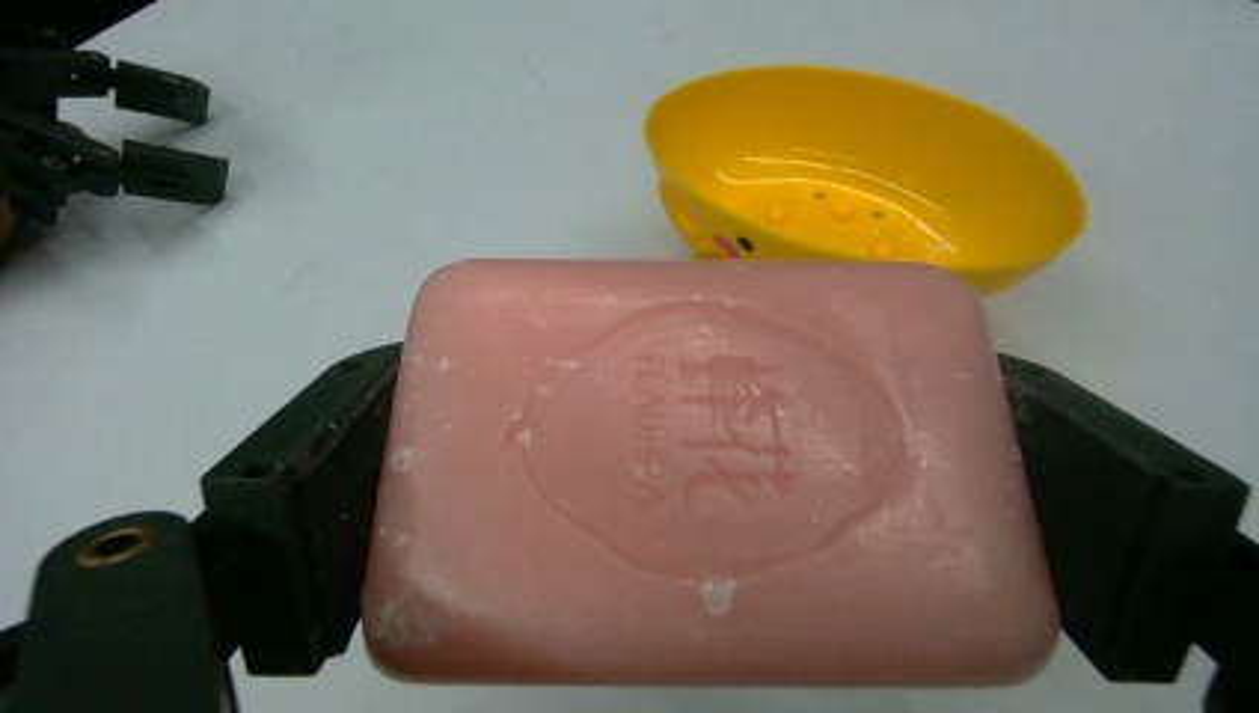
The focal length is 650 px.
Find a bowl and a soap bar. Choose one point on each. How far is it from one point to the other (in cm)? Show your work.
Bowl: at (826, 164), depth ≈ 21.9 cm
Soap bar: at (705, 497), depth ≈ 7.2 cm
Offset across the image ≈ 10.0 cm
Depth offset = 21.9 - 7.2 = 14.7 cm
Total distance = √(offset across the image² + depth offset²) = √(10.0² + 14.7²) = 17.8 cm
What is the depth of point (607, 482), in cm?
7.3
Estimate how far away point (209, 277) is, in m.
0.283
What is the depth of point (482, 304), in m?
0.083
